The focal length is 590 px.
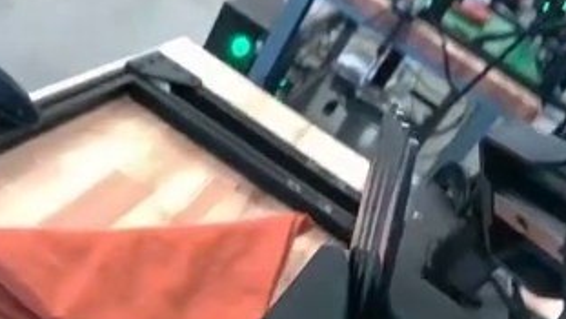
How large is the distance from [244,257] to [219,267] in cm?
2.4

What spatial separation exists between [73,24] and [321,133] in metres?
2.10

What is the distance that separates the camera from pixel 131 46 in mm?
2591

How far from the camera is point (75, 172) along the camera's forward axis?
467 millimetres

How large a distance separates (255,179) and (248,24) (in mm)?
1213

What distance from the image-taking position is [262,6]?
73.60 inches

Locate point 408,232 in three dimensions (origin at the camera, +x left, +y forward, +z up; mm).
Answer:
(-124, 576, -72)

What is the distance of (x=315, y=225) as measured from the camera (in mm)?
560

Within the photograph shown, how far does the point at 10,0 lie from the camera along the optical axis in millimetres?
2426

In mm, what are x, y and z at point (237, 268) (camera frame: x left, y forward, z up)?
(34, 441, -82)

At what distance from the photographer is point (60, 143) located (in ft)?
1.59

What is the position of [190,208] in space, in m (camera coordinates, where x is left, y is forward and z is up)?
(0.077, 0.495, -0.041)

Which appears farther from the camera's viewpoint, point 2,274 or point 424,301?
point 2,274

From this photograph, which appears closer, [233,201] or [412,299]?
[412,299]

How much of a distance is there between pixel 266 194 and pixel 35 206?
213 mm

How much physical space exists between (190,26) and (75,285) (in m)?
2.81

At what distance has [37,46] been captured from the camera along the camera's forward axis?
7.417ft

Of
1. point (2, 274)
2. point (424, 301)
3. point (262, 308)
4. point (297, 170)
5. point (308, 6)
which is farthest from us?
point (308, 6)

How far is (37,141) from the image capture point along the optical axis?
473 mm

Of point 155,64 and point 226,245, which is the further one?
point 155,64

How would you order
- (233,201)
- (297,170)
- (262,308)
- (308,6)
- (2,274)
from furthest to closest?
(308,6) → (297,170) → (233,201) → (262,308) → (2,274)

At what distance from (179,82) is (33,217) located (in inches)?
9.52

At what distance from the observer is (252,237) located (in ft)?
1.54
